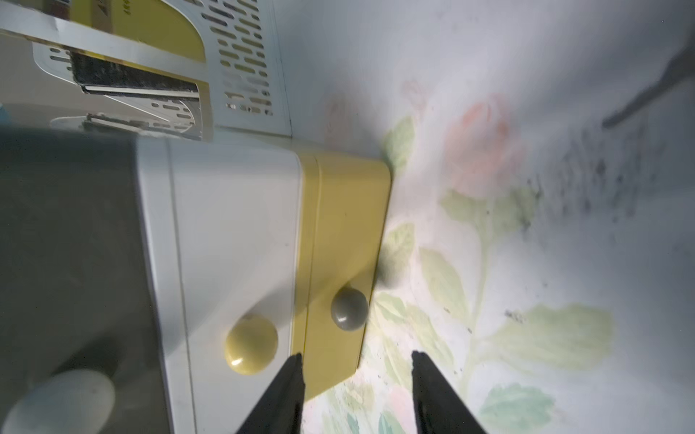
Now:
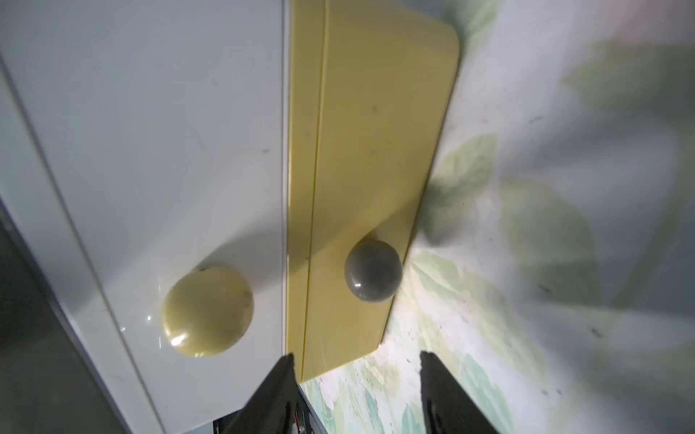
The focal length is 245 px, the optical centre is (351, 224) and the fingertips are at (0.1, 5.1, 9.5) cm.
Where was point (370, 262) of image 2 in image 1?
[347, 302]
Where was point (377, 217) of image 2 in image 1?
[350, 273]
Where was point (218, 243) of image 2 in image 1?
[255, 300]
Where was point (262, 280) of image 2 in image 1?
[280, 322]
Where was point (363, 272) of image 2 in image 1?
[343, 310]
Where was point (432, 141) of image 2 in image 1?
[380, 224]
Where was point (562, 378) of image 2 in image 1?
[461, 361]
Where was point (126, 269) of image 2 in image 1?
[203, 323]
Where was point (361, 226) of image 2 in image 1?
[340, 280]
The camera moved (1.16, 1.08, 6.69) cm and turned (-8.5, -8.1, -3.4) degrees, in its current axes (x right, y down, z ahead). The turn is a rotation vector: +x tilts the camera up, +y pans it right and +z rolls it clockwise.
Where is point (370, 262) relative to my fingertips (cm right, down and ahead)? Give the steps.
Match in image 1: (347, 302)
Lens distortion: small
Without the rotation = (347, 302) rotated by (8.5, 8.1, 3.4) degrees = (378, 264)
Parallax in x = 378 - 370 = 8 px, too small to triangulate
Estimated depth: about 11.5 cm
Right of the camera: about 0.9 cm
Down from the camera: about 1.6 cm
Offset = (right, down, depth) - fingertips = (0.9, 1.6, 11.5) - (0.1, 5.1, 9.5) = (0.8, -3.5, 2.0) cm
Between the fingers? no
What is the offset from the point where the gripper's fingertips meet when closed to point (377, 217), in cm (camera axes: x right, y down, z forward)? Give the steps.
Match in image 1: (350, 273)
Lens distortion: small, but non-square pixels can throw off triangulation
Estimated depth: about 12.3 cm
Right of the camera = (x - centre x) * depth / focal length = (377 - 351) * 12.3 / 245 = 1.3 cm
Down from the camera = (y - centre y) * depth / focal length = (217 - 224) * 12.3 / 245 = -0.4 cm
Offset = (right, down, depth) - fingertips = (1.3, -0.4, 12.3) - (0.1, 5.1, 9.5) = (1.2, -5.5, 2.8) cm
Between the fingers? no
